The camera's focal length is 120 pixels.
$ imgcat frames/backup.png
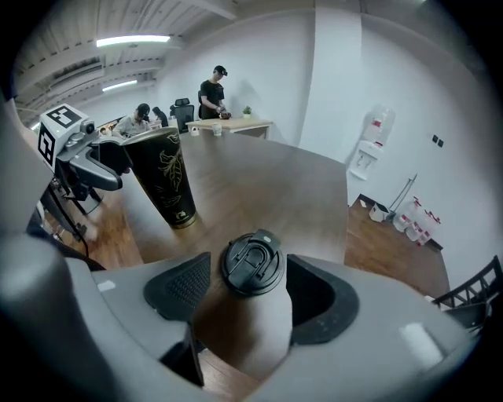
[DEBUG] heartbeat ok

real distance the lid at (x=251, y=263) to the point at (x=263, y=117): 2087 mm
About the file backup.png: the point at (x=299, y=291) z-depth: 68 mm
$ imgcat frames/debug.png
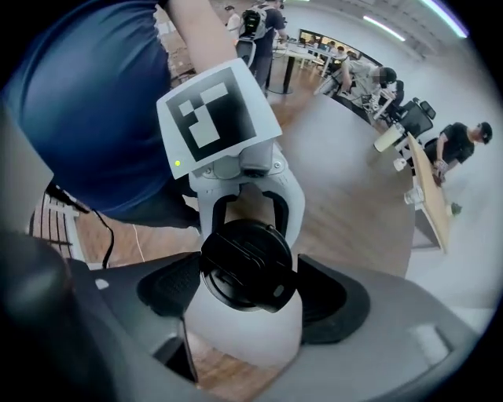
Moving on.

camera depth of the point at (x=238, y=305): 72 mm
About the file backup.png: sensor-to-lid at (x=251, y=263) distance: 138 mm
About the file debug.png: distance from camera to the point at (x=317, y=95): 489 mm
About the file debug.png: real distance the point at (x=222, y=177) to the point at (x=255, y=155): 44 mm
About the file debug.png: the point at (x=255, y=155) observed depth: 106 mm
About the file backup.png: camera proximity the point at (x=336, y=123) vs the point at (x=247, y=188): The point at (x=247, y=188)
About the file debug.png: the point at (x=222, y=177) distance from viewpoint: 124 mm
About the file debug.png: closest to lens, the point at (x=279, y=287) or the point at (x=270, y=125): The point at (x=279, y=287)
